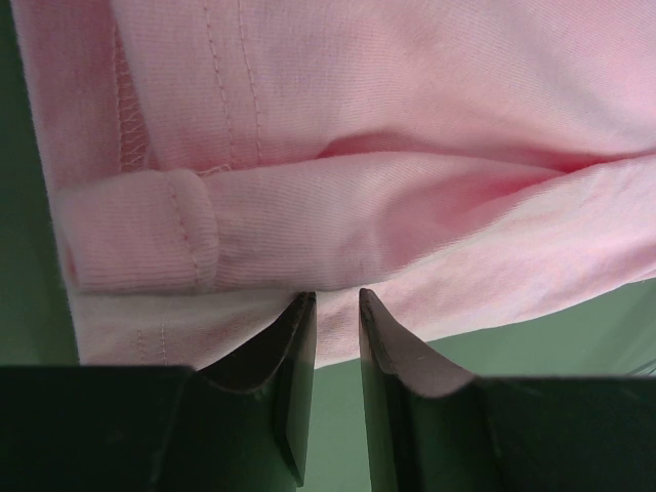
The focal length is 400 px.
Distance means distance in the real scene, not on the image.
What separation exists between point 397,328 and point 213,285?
0.053 metres

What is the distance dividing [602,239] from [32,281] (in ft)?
0.808

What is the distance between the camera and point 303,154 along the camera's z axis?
8.9cm

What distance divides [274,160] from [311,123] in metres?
0.011

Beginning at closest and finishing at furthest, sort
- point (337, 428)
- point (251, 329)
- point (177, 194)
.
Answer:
1. point (177, 194)
2. point (251, 329)
3. point (337, 428)

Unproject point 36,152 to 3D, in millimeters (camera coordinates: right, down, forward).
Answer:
(-61, -19, 81)

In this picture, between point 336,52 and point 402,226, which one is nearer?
point 336,52

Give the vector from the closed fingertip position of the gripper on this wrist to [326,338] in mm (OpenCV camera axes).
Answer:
(-4, 17, 10)

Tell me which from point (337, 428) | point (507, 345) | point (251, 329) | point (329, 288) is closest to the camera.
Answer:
point (329, 288)

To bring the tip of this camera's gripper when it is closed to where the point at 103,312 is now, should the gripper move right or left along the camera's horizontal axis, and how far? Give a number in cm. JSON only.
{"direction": "left", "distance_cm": 6.1}

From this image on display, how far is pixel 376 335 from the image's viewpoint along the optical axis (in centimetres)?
9.8

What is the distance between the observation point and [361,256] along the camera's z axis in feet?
0.323

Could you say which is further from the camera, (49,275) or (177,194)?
(49,275)

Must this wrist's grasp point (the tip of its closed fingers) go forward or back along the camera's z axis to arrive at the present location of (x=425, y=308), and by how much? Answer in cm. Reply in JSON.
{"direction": "forward", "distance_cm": 3.1}

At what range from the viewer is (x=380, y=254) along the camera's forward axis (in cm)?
10.2

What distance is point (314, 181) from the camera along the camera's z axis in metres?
0.084

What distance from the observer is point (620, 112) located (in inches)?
6.09

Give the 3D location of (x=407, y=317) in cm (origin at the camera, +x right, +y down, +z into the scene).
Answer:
(3.3, 3.1, 17.7)

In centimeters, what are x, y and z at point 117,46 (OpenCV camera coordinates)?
(-4.1, -3.8, 7.4)

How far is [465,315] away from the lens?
196mm

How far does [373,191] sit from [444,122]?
36mm

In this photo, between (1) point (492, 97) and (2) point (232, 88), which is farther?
(1) point (492, 97)

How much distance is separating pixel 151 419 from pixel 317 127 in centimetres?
6.8

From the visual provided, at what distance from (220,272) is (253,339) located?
1.24 inches

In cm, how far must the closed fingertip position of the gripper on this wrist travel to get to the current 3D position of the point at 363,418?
13.7

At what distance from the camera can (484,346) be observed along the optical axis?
275 mm

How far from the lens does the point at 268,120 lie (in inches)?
3.06
